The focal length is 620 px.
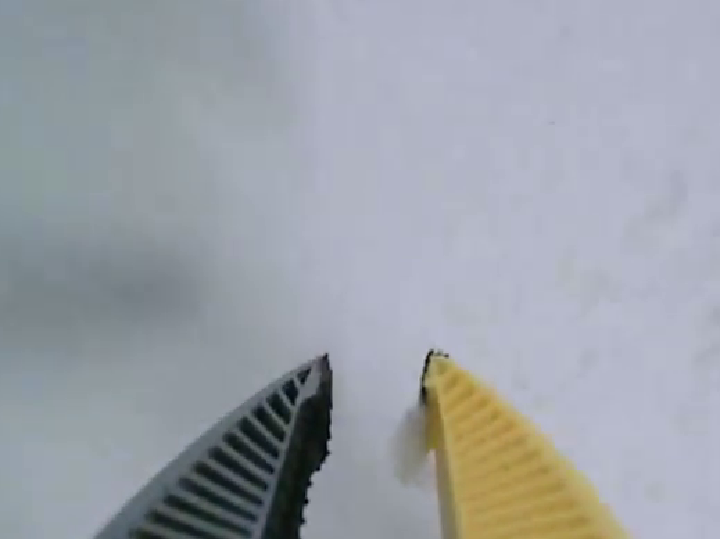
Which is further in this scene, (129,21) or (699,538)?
(699,538)

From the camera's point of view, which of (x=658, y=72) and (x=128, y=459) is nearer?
(x=658, y=72)

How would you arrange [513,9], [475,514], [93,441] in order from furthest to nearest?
[93,441], [513,9], [475,514]

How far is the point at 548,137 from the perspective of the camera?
17.6cm

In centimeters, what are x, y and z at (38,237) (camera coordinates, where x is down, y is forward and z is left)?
(-0.9, 19.1, 9.6)

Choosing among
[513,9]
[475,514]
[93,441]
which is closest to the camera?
[475,514]

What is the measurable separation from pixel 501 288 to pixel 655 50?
0.255 feet

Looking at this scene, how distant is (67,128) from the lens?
0.178 metres

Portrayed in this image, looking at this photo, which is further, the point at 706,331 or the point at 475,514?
the point at 706,331

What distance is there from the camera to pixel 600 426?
213mm

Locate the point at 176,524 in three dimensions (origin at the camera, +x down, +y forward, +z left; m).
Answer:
(0.035, 0.087, 0.025)

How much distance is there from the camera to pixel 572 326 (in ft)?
0.650

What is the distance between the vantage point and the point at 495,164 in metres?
0.179

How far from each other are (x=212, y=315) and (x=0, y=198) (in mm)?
69

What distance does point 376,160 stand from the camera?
0.179 metres

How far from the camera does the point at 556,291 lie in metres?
0.193

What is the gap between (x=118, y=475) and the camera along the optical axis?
0.225 metres

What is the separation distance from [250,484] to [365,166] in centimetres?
10.7

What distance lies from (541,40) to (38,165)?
0.471 ft

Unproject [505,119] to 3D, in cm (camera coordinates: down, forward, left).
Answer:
(-4.2, 17.4, -4.0)

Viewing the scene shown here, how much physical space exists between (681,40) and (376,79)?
0.081 meters

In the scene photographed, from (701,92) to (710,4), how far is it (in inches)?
0.86

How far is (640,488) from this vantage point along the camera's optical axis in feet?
0.730
